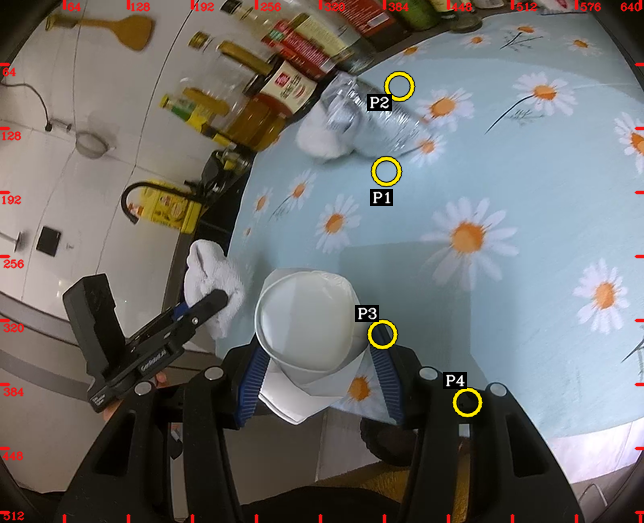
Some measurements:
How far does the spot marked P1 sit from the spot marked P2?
13.1 centimeters
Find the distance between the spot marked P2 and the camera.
22.2 centimeters
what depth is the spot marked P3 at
10.3 centimeters
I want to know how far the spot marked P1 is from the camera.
20.8 centimeters
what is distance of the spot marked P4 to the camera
6.3 centimeters
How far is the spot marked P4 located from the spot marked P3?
4.8 centimeters
